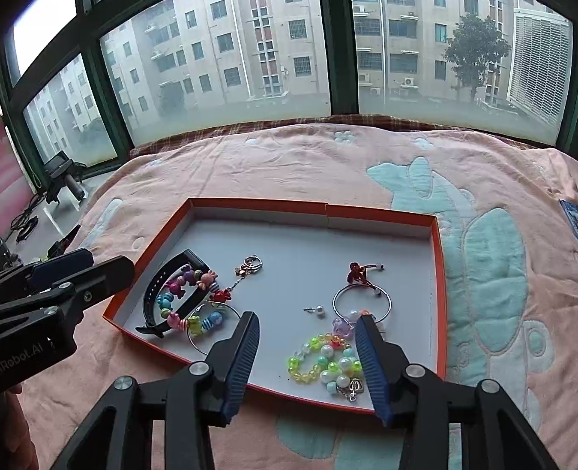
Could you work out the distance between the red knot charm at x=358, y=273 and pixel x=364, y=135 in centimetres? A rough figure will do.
It comes to 32 cm.
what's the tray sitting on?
A pink patterned cloth.
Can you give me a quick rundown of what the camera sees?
A shallow red-rimmed tray with a pale base sits on a pink patterned cloth, holding beaded bracelets, hoops and other small trinkets. Black gripper fingers come in from the bottom of the view. Behind it are large windows with apartment buildings outside.
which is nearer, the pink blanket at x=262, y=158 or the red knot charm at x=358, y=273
The red knot charm is nearer the lens.
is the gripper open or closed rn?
It's open, with a gap between the fingers.
